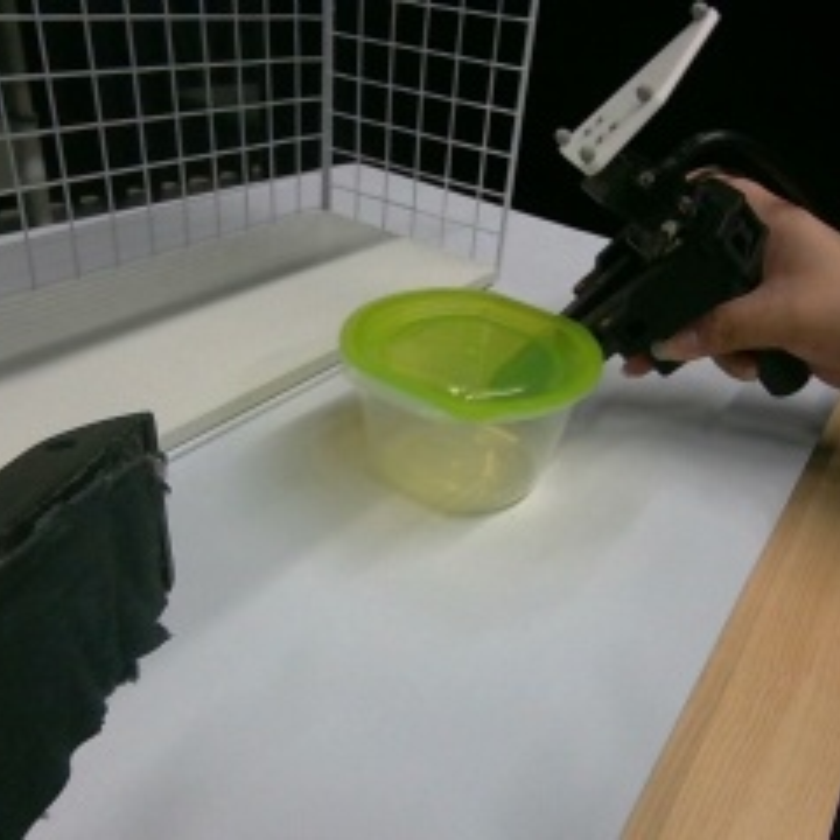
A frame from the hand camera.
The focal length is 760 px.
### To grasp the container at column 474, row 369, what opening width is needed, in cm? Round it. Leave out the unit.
9

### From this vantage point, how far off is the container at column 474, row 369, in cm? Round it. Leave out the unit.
36

